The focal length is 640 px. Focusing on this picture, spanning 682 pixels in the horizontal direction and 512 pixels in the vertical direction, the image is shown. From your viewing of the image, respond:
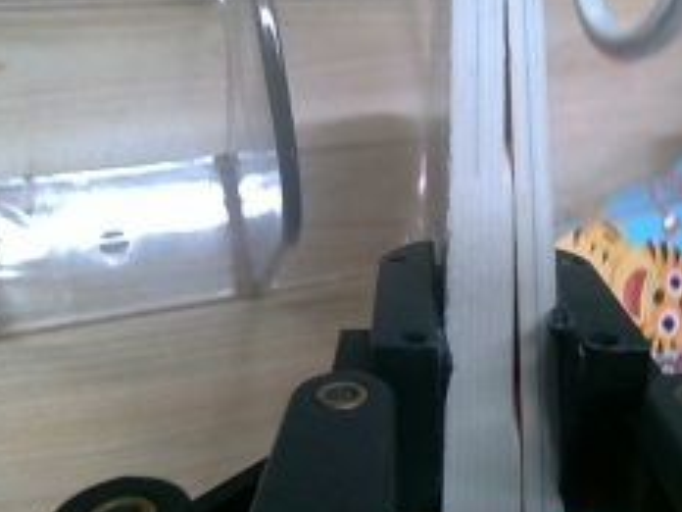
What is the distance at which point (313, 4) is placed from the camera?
9.19 inches

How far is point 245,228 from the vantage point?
0.221 m

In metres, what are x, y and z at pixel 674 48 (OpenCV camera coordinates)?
(0.141, -0.088, 0.259)

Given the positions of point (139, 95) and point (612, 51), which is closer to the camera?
point (612, 51)

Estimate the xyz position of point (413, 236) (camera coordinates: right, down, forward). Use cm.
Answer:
(2.7, -0.7, 23.1)

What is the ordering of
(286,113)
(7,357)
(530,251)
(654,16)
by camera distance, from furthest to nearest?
1. (286,113)
2. (7,357)
3. (654,16)
4. (530,251)

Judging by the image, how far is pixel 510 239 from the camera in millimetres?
93

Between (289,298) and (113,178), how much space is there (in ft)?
0.223

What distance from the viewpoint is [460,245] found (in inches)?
3.62

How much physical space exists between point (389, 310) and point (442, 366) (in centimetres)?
1.1

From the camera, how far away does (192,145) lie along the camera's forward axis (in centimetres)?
22.1

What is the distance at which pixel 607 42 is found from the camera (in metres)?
0.133

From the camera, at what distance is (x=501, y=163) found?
3.79 inches

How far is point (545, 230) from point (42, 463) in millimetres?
178

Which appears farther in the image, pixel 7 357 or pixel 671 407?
pixel 7 357

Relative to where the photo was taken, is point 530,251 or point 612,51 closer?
point 530,251

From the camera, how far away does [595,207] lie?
0.805 feet

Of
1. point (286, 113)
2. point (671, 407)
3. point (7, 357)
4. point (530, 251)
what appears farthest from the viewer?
point (286, 113)

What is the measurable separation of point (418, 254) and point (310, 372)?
0.115 m

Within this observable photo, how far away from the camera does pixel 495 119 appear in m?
0.099

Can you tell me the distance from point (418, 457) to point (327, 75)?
176 mm

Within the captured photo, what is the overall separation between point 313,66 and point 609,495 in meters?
0.186

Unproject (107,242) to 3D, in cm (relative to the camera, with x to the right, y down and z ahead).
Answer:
(-7.3, -0.4, 21.3)
